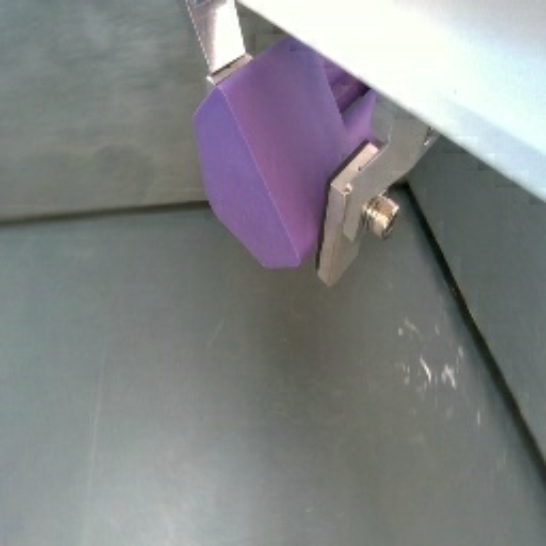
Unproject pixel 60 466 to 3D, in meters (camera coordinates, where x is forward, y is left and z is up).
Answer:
(0.182, 0.114, -0.080)

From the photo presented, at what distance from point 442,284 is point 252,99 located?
206 mm

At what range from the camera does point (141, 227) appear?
27.0 cm

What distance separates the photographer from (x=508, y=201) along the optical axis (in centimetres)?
23.3

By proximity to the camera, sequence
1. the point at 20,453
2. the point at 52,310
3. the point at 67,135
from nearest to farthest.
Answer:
the point at 20,453
the point at 52,310
the point at 67,135

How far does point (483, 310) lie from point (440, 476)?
0.091m

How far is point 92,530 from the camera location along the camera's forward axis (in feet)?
0.552

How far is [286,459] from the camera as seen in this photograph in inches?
7.42

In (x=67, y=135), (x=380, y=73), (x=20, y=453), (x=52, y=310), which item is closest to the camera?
(x=380, y=73)

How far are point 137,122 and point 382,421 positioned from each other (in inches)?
9.46

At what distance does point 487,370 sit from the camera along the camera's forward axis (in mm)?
220

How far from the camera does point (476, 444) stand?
0.645 ft

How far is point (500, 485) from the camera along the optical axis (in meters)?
0.186

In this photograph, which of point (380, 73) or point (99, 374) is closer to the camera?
point (380, 73)

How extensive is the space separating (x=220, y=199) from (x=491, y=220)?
205mm

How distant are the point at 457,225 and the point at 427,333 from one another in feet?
0.235

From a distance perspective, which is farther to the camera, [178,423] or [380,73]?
[178,423]

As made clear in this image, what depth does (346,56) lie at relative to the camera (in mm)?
74

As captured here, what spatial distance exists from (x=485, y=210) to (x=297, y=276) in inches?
5.62

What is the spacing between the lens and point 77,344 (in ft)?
0.715

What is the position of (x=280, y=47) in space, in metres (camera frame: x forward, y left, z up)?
(0.115, -0.005, 0.059)

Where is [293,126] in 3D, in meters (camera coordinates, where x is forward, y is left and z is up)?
(0.116, -0.009, 0.038)
